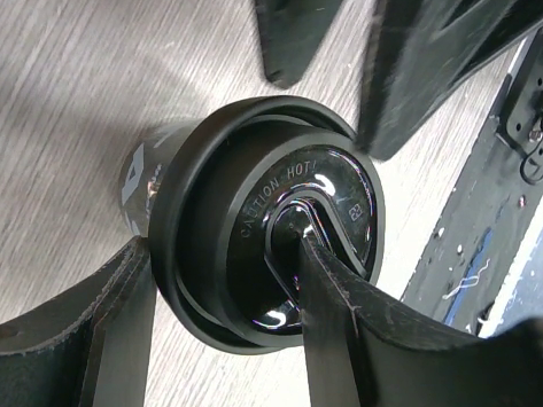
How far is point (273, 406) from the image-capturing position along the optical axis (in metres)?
0.294

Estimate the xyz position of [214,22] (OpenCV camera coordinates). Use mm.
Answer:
(-28, -90, 219)

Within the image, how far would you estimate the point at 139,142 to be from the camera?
20.7 cm

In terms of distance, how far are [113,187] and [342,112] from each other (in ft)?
0.467

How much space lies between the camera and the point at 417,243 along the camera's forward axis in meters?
0.335

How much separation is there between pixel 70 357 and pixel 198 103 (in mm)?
175

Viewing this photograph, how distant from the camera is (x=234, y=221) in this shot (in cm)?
11.7

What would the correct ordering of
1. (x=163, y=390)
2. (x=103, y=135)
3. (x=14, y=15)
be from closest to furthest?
(x=14, y=15) < (x=103, y=135) < (x=163, y=390)

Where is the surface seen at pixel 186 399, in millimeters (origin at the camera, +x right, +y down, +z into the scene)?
(-49, 112, 256)

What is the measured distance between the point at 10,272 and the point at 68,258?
0.025m

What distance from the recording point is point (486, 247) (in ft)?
1.245

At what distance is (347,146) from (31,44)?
0.138 m

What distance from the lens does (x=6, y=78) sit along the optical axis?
0.176m

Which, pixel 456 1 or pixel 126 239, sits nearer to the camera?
pixel 456 1

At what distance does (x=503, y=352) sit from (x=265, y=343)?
102mm

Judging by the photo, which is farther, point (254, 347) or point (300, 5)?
point (254, 347)

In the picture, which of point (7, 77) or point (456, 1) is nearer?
point (456, 1)

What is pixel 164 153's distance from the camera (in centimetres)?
15.7

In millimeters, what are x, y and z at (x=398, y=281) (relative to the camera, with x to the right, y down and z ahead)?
(91, 56, 333)

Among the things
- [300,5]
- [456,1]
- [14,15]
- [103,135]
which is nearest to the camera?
[456,1]

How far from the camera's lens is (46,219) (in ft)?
0.642

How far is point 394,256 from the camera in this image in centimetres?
32.5

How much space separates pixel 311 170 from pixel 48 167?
0.125 meters
